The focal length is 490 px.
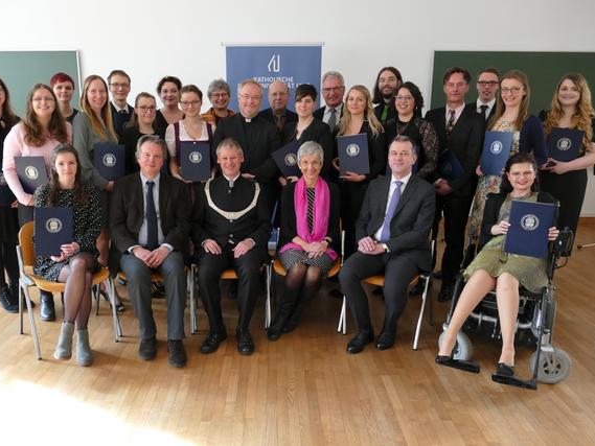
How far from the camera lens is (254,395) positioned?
276 centimetres

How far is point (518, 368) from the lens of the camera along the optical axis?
3.15 m

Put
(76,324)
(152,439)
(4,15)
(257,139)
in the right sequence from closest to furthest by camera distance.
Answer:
(152,439), (76,324), (257,139), (4,15)

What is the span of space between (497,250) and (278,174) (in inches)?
66.3

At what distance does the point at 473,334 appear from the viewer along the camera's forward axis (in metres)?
3.56

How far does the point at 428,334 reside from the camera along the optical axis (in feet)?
11.7

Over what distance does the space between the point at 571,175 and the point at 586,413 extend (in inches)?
74.8

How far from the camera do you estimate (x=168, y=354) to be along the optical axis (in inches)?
125

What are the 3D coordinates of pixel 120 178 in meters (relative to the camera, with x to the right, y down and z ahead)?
(-1.22, -0.31, 3.38)

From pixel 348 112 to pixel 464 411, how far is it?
2.21m

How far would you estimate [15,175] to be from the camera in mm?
3365

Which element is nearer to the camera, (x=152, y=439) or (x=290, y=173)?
(x=152, y=439)

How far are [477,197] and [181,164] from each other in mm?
2226

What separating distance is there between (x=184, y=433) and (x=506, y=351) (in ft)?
6.05

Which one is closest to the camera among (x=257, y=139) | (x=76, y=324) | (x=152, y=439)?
(x=152, y=439)

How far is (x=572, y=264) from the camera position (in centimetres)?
528

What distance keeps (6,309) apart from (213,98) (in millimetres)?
2328

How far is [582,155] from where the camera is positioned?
3793 millimetres

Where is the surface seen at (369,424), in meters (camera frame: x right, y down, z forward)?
(0.37, 1.02, 2.52)

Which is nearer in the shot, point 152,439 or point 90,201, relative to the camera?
point 152,439

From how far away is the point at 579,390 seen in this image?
2882mm

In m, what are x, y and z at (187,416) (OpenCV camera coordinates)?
(-0.57, 1.01, 2.56)

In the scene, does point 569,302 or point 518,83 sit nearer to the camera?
point 518,83
